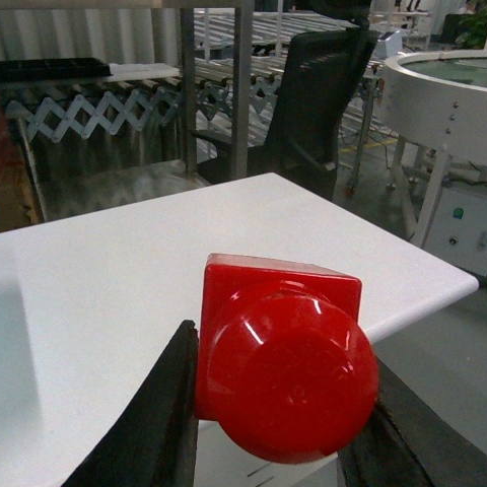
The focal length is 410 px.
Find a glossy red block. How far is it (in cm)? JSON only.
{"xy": [288, 367], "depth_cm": 6.4}
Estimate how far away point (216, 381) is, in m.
0.07
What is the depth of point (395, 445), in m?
0.07
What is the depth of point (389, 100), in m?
1.77
